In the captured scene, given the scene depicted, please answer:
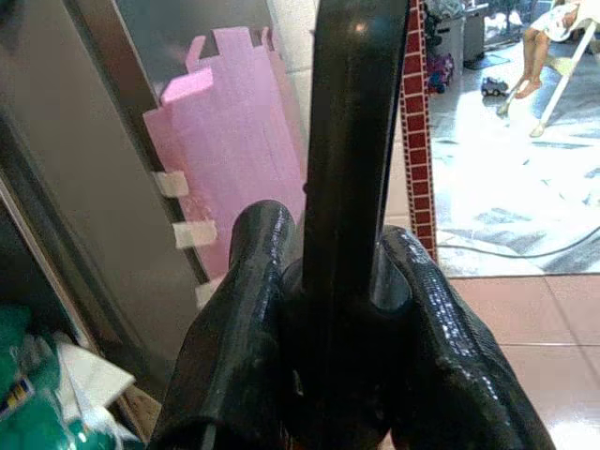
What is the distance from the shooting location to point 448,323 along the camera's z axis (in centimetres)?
6.0

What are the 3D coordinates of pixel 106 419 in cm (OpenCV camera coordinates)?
(-25.5, 25.7, 49.8)

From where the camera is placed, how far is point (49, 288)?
1.912ft

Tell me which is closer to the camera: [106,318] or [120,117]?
[120,117]

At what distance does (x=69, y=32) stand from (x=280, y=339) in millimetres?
490

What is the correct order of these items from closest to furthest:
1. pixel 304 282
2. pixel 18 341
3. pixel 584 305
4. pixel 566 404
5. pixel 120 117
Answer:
1. pixel 304 282
2. pixel 120 117
3. pixel 18 341
4. pixel 566 404
5. pixel 584 305

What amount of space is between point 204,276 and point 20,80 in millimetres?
331

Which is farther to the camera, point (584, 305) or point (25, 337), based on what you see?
point (584, 305)

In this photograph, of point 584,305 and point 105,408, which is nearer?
point 105,408

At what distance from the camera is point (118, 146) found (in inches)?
18.84

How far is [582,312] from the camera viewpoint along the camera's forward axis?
3.285 ft

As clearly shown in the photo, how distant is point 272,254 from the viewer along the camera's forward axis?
0.074m

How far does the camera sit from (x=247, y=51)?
694mm

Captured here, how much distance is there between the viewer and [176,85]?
0.466 metres

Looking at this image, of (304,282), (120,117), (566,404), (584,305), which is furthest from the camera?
(584,305)

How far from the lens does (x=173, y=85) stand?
0.465 metres

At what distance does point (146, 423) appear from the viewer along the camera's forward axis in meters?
0.670

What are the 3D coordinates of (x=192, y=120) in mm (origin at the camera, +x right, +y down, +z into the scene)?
(-141, -133, 494)

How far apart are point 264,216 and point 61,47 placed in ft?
1.530

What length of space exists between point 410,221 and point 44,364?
3.093 feet

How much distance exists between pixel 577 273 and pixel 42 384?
1325mm

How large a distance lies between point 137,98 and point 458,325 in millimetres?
470

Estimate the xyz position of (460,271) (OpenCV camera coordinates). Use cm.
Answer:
(52.1, 15.8, 124.7)
